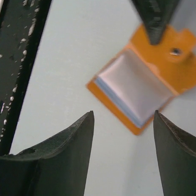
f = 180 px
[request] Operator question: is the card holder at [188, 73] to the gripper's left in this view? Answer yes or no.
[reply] no
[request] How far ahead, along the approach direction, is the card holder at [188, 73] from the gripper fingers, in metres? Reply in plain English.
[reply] The axial distance from the jaws to the card holder at [188, 73] is 0.080 m.
